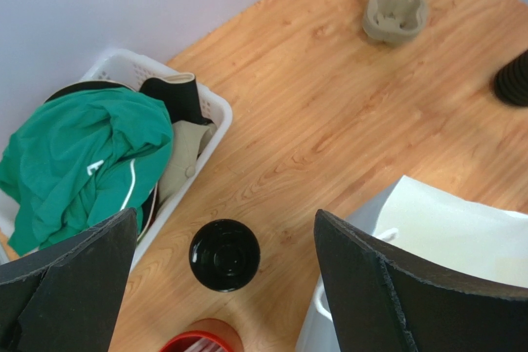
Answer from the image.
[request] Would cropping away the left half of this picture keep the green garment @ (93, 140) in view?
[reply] No.
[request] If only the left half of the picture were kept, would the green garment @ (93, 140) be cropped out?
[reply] No.
